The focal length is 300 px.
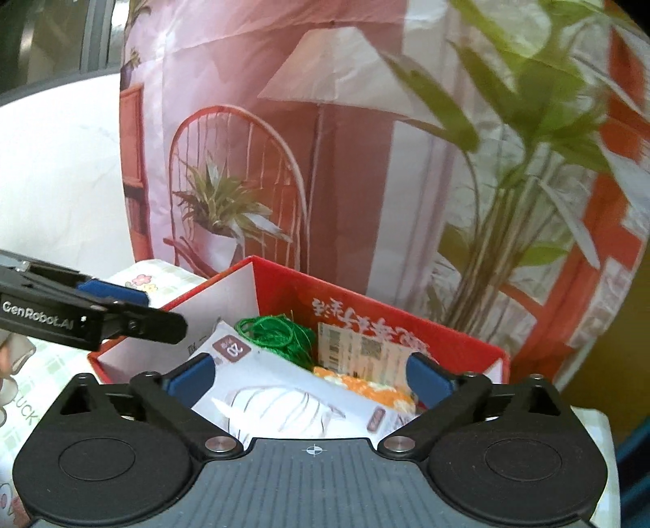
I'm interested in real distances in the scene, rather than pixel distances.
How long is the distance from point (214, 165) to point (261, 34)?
0.938 feet

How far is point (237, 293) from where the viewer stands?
37.5 cm

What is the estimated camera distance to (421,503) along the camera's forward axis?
0.130ft

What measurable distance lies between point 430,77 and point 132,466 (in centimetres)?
45.8

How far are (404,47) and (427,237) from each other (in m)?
0.29

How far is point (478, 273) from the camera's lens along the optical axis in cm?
42.8

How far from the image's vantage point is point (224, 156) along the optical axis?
54.6cm

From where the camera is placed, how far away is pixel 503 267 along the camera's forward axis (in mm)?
400

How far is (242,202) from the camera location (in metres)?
0.56

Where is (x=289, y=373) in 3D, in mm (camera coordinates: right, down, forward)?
(-23, 89, 291)

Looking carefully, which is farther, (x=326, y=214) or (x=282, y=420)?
(x=326, y=214)

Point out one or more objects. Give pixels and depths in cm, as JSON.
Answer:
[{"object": "paper label", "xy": [358, 349], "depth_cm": 35.4}]

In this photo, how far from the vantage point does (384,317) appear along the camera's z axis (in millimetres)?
320

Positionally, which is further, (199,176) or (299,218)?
(199,176)

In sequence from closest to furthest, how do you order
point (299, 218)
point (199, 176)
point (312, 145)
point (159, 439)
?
point (159, 439) → point (312, 145) → point (299, 218) → point (199, 176)

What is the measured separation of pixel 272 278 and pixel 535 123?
41.3cm

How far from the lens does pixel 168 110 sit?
59.5 centimetres

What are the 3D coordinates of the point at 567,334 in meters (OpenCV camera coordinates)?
(0.404, 0.081, 0.350)
